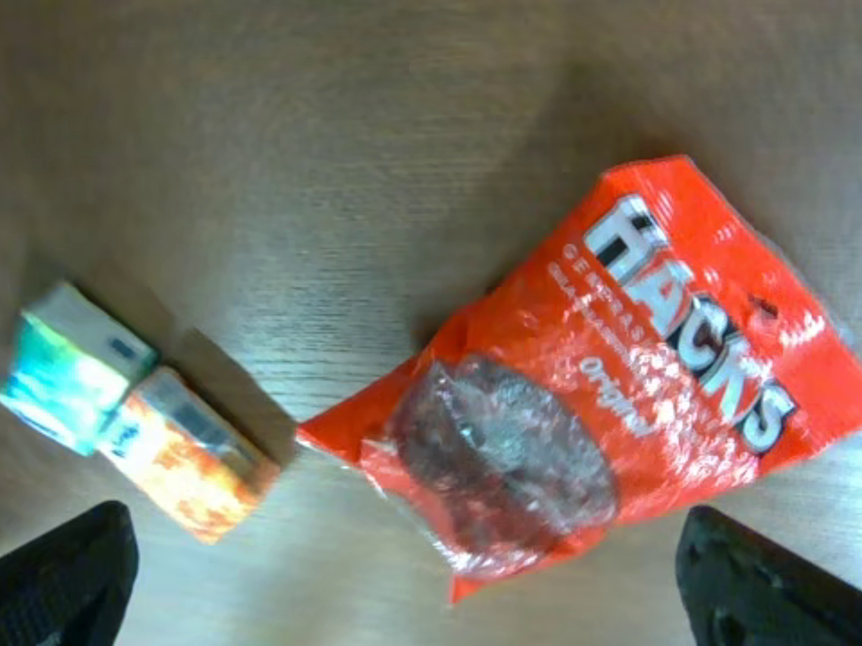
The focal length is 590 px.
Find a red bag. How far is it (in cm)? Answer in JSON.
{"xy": [647, 374], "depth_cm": 16.4}
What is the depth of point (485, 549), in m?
0.20
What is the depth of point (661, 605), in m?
0.24
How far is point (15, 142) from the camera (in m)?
0.25
